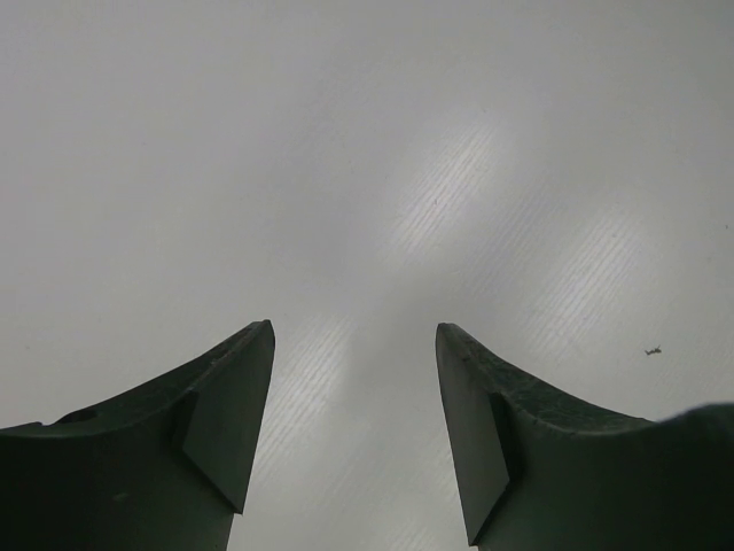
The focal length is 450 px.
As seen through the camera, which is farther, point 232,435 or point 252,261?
point 252,261

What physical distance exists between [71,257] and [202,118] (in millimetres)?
153

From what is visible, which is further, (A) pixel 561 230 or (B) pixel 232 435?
(A) pixel 561 230

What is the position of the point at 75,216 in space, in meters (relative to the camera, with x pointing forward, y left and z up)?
(0.360, 0.239, 0.053)

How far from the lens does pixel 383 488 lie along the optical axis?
32.7 cm

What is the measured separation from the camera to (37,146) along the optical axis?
36.9cm

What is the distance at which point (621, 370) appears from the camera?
1.096 feet

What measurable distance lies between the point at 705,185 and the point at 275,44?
1.208 ft

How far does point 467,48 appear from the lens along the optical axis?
372mm

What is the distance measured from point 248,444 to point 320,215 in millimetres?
252

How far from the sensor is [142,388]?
0.299 ft

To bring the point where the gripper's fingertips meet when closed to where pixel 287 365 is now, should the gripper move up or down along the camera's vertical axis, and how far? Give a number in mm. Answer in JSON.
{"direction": "down", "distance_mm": 47}

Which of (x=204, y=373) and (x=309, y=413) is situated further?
(x=309, y=413)

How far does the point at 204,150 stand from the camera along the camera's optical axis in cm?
36.5

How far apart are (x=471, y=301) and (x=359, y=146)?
15.3 cm

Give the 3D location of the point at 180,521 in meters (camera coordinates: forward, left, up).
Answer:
(0.080, 0.034, -0.043)

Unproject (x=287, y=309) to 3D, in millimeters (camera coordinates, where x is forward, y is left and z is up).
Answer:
(346, 64, -21)

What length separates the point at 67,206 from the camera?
1.185ft

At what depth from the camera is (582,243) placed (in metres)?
0.347

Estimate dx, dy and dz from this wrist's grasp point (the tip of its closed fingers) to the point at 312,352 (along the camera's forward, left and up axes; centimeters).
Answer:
(19.2, 3.8, -3.8)

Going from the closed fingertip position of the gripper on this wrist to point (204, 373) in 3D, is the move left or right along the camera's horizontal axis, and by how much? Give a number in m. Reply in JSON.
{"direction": "left", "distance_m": 0.031}

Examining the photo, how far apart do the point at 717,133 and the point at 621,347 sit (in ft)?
0.630

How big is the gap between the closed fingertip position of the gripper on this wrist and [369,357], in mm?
195

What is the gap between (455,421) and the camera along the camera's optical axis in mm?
116

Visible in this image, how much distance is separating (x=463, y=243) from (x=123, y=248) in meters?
0.270
